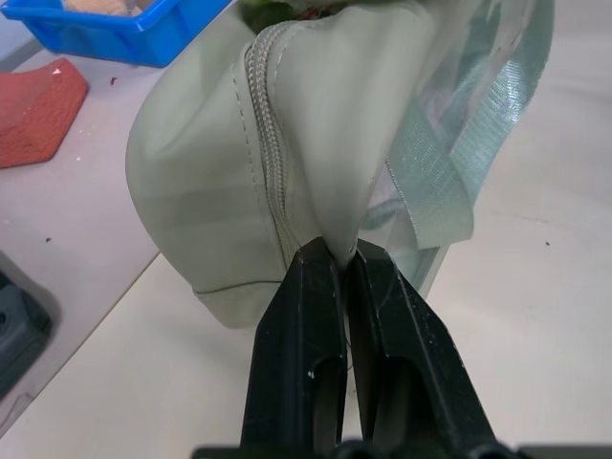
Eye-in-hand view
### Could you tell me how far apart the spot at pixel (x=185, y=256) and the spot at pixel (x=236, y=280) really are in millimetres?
It's about 22 millimeters.

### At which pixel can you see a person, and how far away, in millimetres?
I can't answer that: there isn't a person in the photo.

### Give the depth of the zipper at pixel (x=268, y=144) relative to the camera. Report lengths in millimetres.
Somewhere near 102 millimeters.

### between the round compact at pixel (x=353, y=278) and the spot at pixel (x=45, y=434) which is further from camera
I can't tell, because I don't see any round compact.

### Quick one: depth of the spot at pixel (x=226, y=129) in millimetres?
Roughly 102 millimeters from the viewpoint.

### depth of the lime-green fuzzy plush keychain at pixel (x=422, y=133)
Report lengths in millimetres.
I can't find the lime-green fuzzy plush keychain in this picture.

